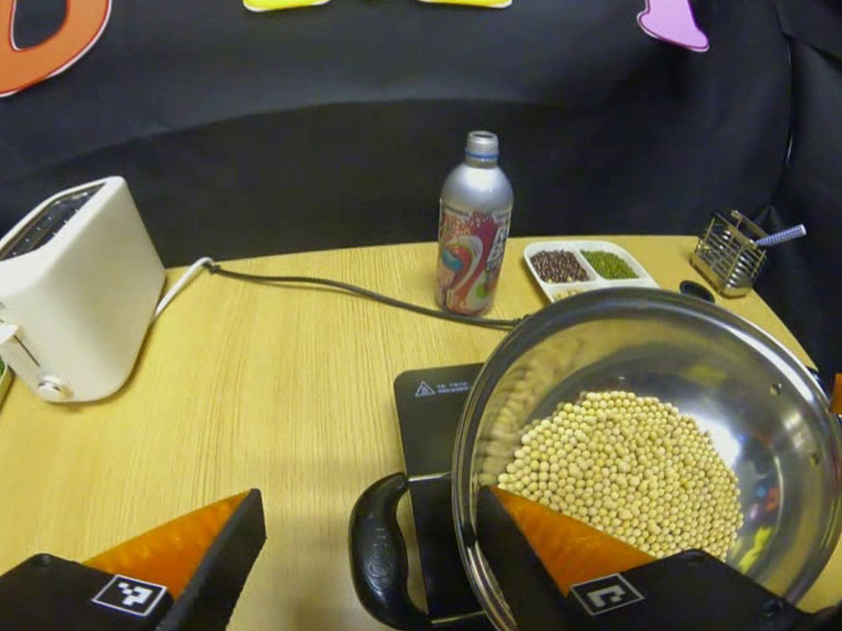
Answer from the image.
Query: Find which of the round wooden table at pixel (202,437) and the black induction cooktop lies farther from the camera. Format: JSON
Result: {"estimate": "round wooden table"}
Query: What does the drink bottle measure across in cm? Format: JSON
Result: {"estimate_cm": 5.7}
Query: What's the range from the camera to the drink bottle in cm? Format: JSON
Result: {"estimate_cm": 31.9}
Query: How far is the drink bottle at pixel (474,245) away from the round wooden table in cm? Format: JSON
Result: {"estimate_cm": 28.1}
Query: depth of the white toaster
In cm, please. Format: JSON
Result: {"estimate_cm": 25.4}
